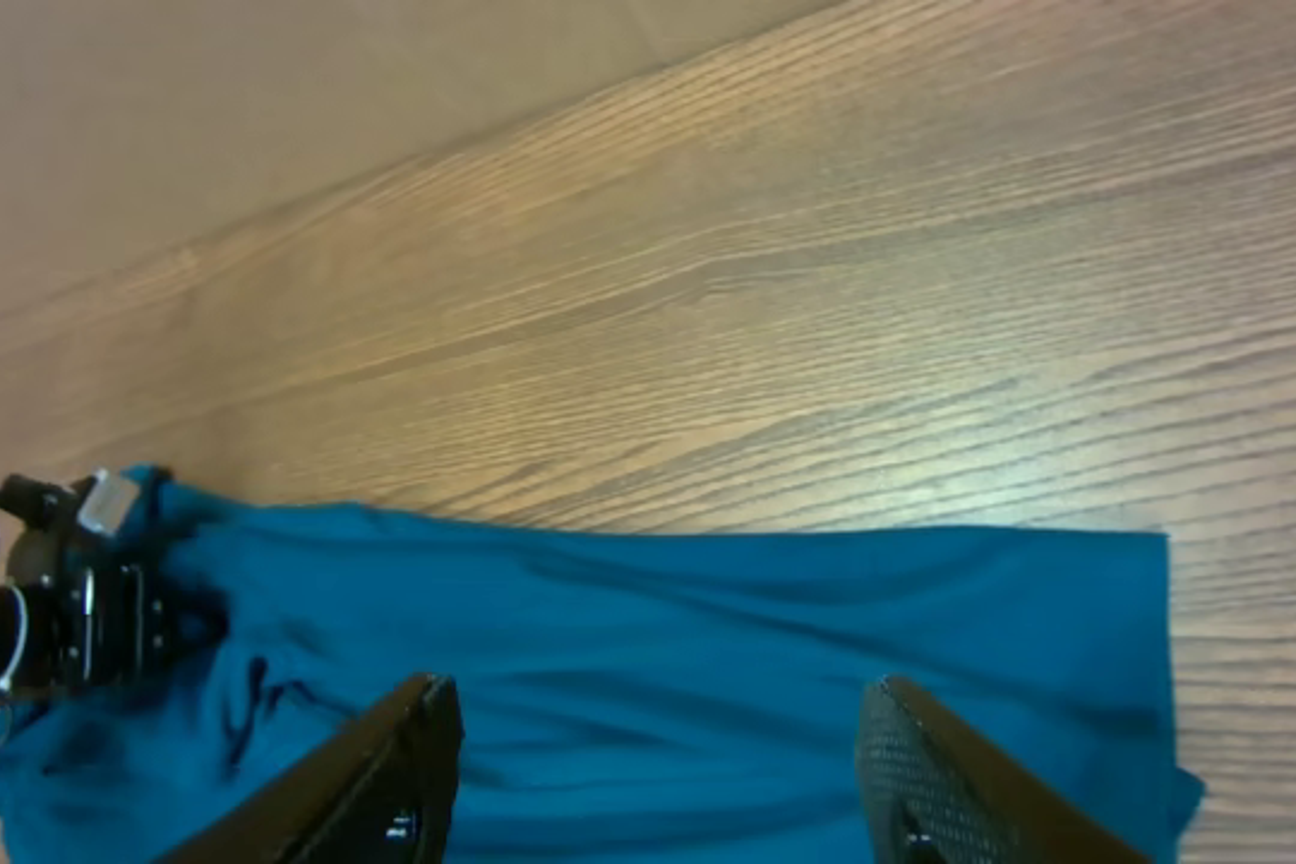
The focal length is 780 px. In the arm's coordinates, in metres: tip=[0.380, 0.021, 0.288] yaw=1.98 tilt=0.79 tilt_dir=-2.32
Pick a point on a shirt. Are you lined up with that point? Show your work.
Shirt: at (685, 625)
Spot straight below the gripper: (900, 670)
Gap right in the picture: about -0.101 m
Gap up in the picture: about 0.021 m
Picture right, in the arm's axes = (cos(yaw), sin(yaw)) = (cos(1.98), sin(1.98)) = (-0.398, 0.917)
Picture up, in the arm's axes = (-sin(yaw), cos(yaw)) = (-0.917, -0.398)
Move = gap right * picture right + gap up * picture up = -0.101 * (-0.398, 0.917) + 0.021 * (-0.917, -0.398) = (0.021, -0.101) m
New position = tip + move = (0.380, 0.021) + (0.021, -0.101) = (0.401, -0.080) m
Distance to move = sqrt(0.021^2 + (-0.101)^2) = 0.103 m
Lined up (within 0.02 m)? 0.103 >= 0.02, so no
